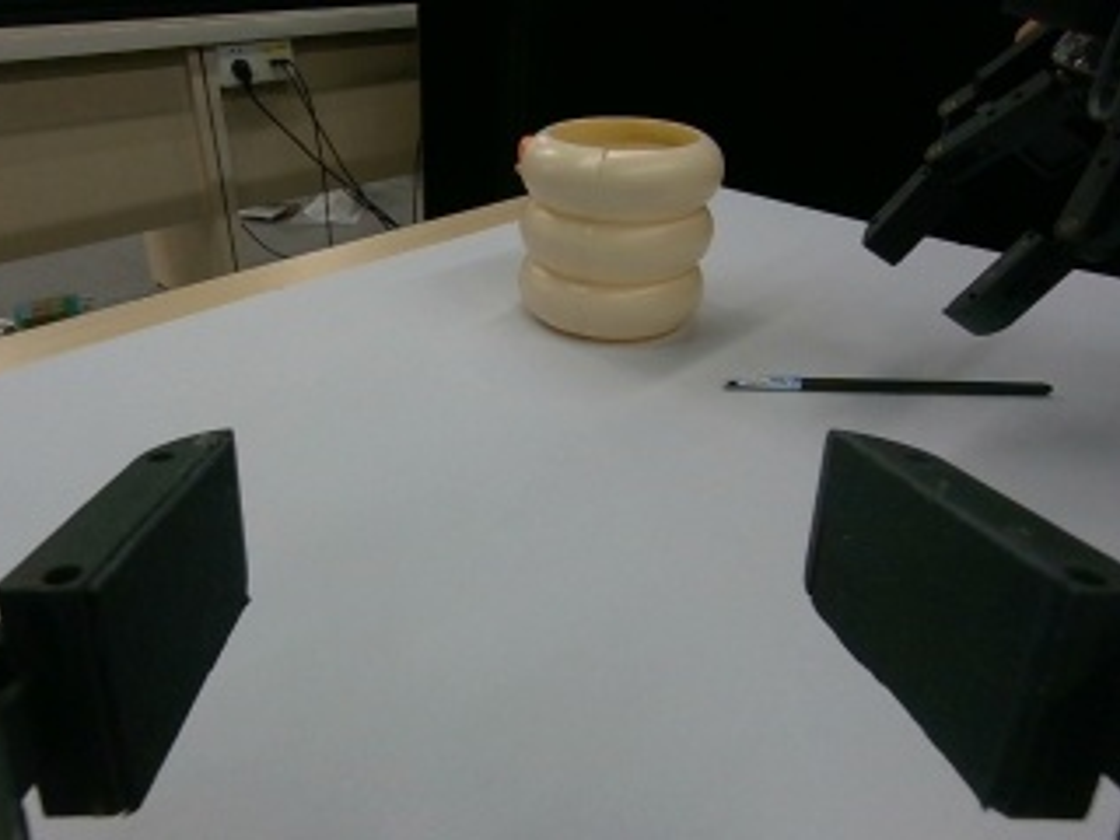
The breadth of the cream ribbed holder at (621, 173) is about 0.100 m.
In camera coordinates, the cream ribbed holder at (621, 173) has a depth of 0.363 m.
